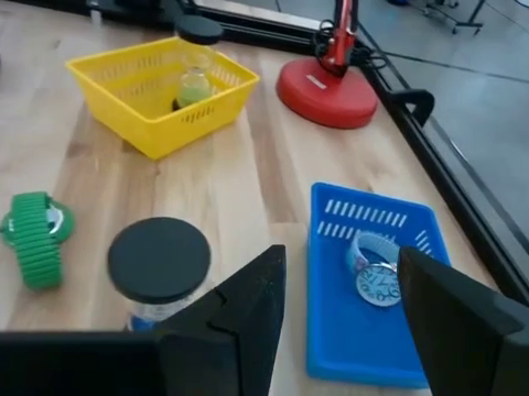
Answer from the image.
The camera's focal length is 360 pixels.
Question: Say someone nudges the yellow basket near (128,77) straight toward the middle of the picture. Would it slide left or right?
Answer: Right.

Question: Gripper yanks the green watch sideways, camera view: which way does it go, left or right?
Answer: Right.

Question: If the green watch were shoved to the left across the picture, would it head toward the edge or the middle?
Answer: The edge.

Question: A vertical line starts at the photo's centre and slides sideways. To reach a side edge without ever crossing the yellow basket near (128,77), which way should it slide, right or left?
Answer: Right.

